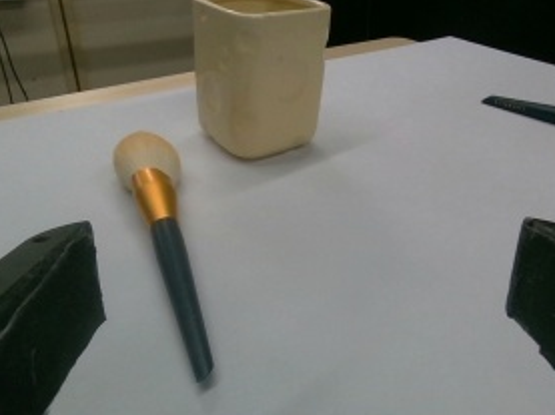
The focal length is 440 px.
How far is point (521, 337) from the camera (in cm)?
20.9
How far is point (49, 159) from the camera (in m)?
0.333
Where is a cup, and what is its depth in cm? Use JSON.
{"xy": [261, 27], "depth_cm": 27.7}
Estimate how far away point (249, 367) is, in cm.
19.1
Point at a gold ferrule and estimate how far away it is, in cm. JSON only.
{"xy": [155, 195], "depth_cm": 25.8}
